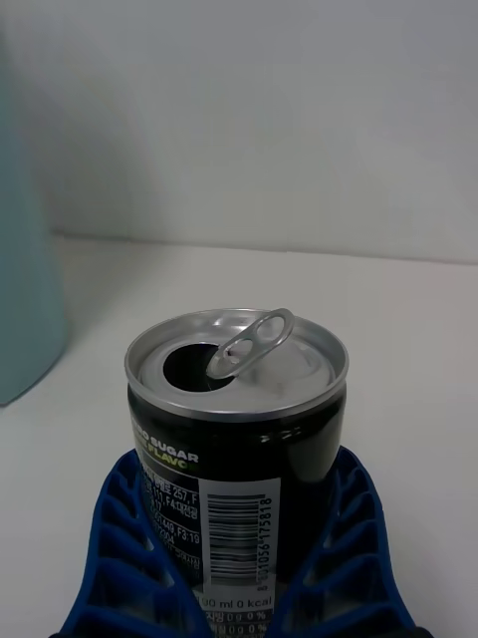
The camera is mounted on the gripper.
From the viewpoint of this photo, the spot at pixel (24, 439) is 7.5 inches away.
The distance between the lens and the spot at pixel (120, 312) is 10.7 inches.
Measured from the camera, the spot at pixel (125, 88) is 10.6 inches away.
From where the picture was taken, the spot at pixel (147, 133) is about 11.4 inches away.
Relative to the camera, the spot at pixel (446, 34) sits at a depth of 9.7 inches.
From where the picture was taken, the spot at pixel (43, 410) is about 8.1 inches away.
